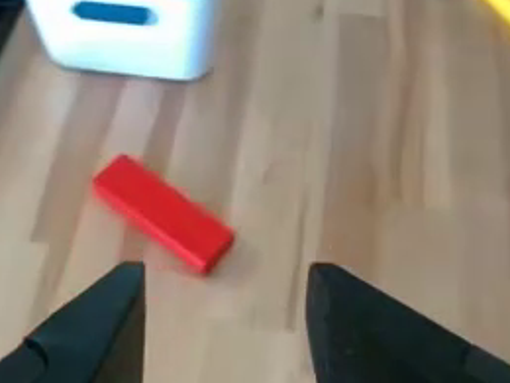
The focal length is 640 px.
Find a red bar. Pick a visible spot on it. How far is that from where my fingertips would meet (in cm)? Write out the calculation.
Where the fingertips would meet: pixel (238, 295), depth: about 11.0 cm
Red bar: pixel (159, 211), depth: about 37.6 cm
Ahead = object depth - fingertip depth = 37.6 - 11.0 = 26.6 cm
Right of the fingertips: about -2.1 cm
Down from the fingertips: about -0.3 cm
Distance = sqrt(ahead^2 + right^2 + down^2) = sqrt(26.6^2 + (-2.1)^2 + (-0.3)^2) = 26.7 cm
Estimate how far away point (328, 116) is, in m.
0.43
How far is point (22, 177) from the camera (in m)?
0.41
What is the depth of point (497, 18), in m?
0.49
